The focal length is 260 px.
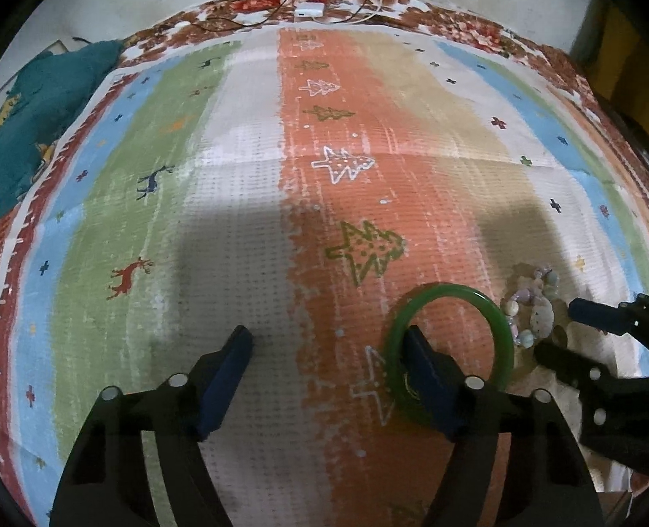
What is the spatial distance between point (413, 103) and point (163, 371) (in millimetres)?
295

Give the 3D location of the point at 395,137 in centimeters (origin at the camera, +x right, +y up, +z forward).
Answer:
(5.6, 10.0, 18.3)

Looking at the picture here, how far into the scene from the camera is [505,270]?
0.437 feet

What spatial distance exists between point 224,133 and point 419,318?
195 mm

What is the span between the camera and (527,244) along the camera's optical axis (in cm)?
14.3

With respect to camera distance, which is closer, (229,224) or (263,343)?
(263,343)

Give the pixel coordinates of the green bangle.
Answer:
(501,325)

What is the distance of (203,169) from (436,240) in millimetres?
162

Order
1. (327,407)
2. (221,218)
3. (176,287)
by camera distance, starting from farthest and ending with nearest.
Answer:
(221,218), (176,287), (327,407)

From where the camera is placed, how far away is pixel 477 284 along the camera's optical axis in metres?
0.128

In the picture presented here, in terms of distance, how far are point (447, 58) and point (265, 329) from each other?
502 mm

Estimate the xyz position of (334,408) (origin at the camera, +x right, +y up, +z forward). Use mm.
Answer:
(4, -63, 101)

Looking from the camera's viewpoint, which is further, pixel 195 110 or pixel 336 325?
pixel 195 110

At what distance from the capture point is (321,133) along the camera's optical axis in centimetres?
18.1

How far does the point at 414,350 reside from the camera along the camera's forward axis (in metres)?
0.098

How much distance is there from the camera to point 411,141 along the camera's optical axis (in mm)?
182

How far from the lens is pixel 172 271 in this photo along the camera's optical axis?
0.127 meters

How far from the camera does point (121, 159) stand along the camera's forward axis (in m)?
0.177
